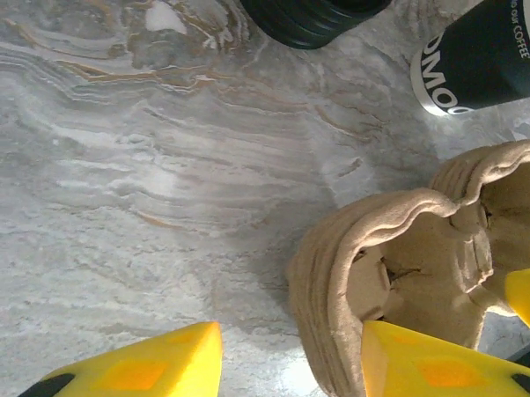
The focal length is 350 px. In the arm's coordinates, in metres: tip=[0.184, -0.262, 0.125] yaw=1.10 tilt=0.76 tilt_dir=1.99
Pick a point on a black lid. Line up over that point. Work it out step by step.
Black lid: at (302, 24)
Spot straight below the gripper: (187, 296)
Offset right in the picture ≈ 0.054 m
Offset up in the picture ≈ 0.158 m
Picture right, in the arm's axes = (cos(yaw), sin(yaw)) = (cos(1.10), sin(1.10)) = (0.454, 0.891)
Picture up, in the arm's axes = (-sin(yaw), cos(yaw)) = (-0.891, 0.454)
Move = offset right · picture right + offset up · picture up = 0.054 · (0.454, 0.891) + 0.158 · (-0.891, 0.454) = (-0.116, 0.120) m
Goal = tip + move = (0.184, -0.262) + (-0.116, 0.120) = (0.068, -0.142) m
Length of the move = √((-0.116)² + 0.120²) = 0.167 m
Lined up before moving (within 0.02 m)? 0.167 ≥ 0.02, so no
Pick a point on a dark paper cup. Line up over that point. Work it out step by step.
Dark paper cup: at (499, 55)
Spot straight below the gripper: (187, 296)
Offset right in the picture ≈ 0.169 m
Offset up in the picture ≈ 0.147 m
Picture right, in the arm's axes = (cos(yaw), sin(yaw)) = (cos(1.10), sin(1.10)) = (0.454, 0.891)
Picture up, in the arm's axes = (-sin(yaw), cos(yaw)) = (-0.891, 0.454)
Move = offset right · picture right + offset up · picture up = 0.169 · (0.454, 0.891) + 0.147 · (-0.891, 0.454) = (-0.054, 0.217) m
Goal = tip + move = (0.184, -0.262) + (-0.054, 0.217) = (0.130, -0.045) m
Length of the move = √((-0.054)² + 0.217²) = 0.224 m
Lined up before moving (within 0.02 m)? 0.224 ≥ 0.02, so no
